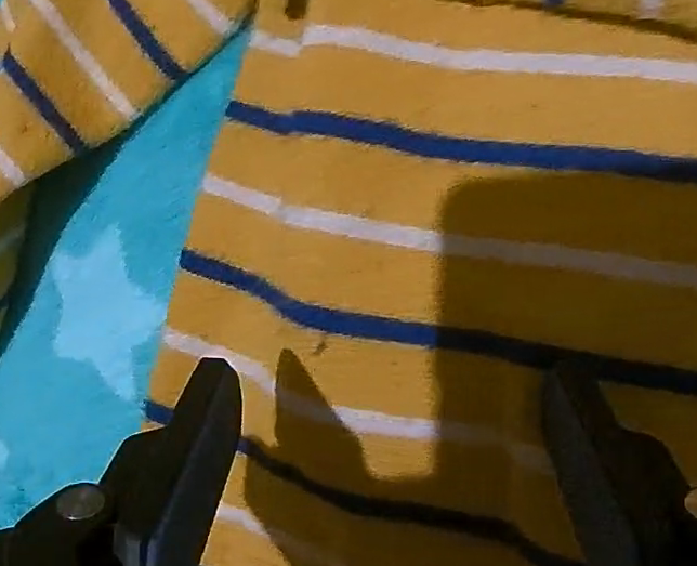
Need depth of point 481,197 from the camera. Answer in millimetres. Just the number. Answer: 133
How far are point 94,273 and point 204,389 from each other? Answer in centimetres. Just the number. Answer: 11.3
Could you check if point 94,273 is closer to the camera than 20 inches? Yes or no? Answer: Yes.
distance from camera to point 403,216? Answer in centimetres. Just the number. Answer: 14.1
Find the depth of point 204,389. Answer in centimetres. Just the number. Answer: 10.9
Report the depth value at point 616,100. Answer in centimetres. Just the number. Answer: 11.9
